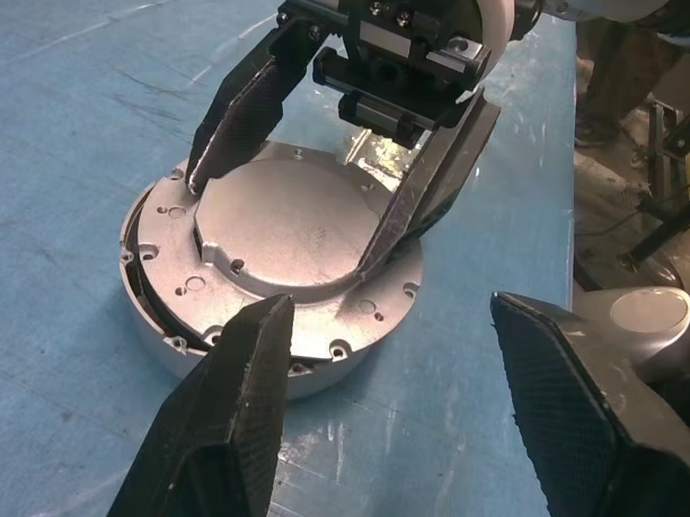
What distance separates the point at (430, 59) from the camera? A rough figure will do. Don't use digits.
one hundred forty-four millimetres
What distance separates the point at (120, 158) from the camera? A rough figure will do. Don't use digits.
two hundred one millimetres
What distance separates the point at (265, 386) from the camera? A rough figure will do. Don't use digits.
seventy-six millimetres
